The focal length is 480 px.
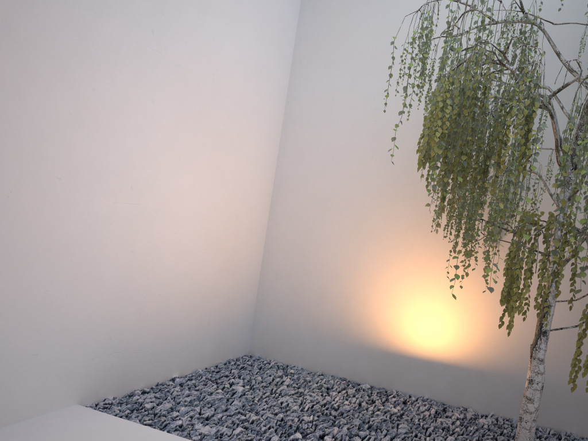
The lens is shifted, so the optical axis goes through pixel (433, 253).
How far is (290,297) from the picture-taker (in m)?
3.96

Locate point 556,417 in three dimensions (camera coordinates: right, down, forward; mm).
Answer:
(910, 1153, 3383)

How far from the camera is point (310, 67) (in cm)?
392

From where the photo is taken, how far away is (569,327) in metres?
2.89

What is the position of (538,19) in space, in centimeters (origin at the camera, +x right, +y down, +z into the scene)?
(74, -165, 342)

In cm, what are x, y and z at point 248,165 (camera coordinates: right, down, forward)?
(-139, -66, 367)

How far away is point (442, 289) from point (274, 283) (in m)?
1.44

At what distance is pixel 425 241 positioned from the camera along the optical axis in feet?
12.0

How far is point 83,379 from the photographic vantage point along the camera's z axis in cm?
266

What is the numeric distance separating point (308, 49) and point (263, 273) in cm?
186

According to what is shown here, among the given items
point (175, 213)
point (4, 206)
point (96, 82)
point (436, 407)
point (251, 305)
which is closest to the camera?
point (4, 206)

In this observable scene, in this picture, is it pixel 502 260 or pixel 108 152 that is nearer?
pixel 108 152

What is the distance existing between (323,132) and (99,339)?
210 cm

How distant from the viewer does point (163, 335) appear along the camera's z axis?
3.15 meters

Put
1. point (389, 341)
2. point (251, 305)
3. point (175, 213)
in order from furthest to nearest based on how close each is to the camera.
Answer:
point (251, 305), point (389, 341), point (175, 213)

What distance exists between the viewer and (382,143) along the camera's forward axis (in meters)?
3.74

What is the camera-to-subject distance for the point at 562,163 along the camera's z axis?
2.11m

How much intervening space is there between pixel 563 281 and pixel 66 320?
295 cm

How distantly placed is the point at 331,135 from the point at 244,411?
7.02 feet

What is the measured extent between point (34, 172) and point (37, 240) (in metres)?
0.32

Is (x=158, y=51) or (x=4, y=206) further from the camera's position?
(x=158, y=51)

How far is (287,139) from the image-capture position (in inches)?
156

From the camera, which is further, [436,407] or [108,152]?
[436,407]
